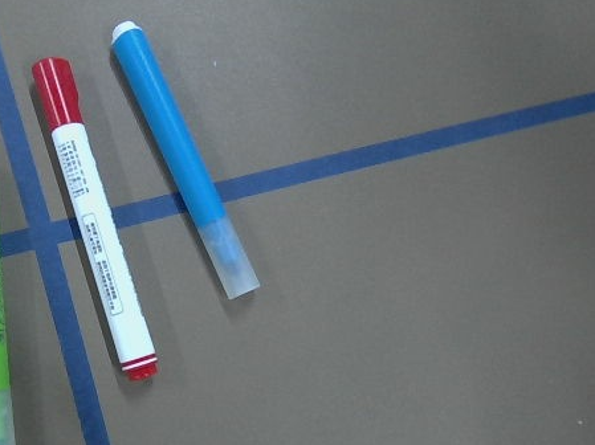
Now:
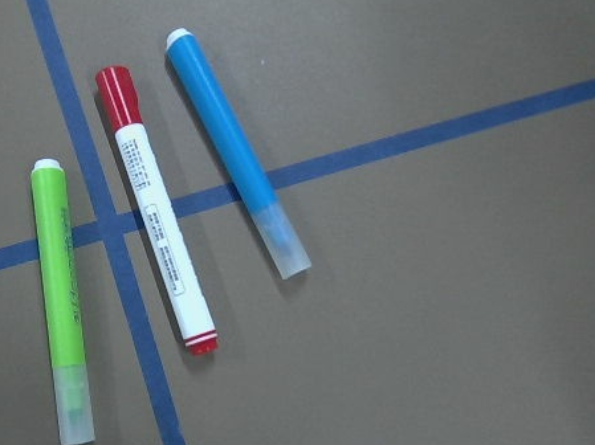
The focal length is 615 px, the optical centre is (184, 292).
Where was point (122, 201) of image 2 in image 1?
[57, 208]
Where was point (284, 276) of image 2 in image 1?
[230, 296]
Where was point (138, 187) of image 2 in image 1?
[75, 193]
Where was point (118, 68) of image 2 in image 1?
[58, 60]
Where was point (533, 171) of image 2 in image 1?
[486, 195]
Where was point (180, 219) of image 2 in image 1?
[121, 230]
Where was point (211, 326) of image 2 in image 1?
[150, 349]
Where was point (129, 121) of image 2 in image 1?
[67, 119]
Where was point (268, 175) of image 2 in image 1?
[217, 186]
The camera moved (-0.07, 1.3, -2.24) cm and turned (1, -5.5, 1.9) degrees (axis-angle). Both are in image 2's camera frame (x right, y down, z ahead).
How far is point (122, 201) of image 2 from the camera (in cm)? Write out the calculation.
Same point in image 1: (57, 208)
Lens distortion: small
Corrected for the turn = (57, 208) rotated by (-1, 5.5, -1.9) degrees = (115, 223)
Disparity in y = 223 − 201 = 22 px
Pixels from centre = 223 − 292 = -69 px
Depth = (focal length × move down − pixels from centre × move ahead) / disparity = (615 × 1.3 − (-69) × (-2.24)) / 22 = (799.5 − 154.56) / 22 = 644.94 / 22 = 29.3 cm
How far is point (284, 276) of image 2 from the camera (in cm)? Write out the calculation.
Same point in image 1: (230, 296)
Lens distortion: small
Corrected for the turn = (230, 296) rotated by (-1, 5.5, -1.9) degrees = (290, 304)
Disparity in y = 304 − 276 = 28 px
Pixels from centre = 304 − 292 = 12 px
Depth = (focal length × move down − pixels from centre × move ahead) / disparity = (615 × 1.3 − 12 × (-2.24)) / 28 = (799.5 − (-26.88)) / 28 = 826.38 / 28 = 29.5 cm
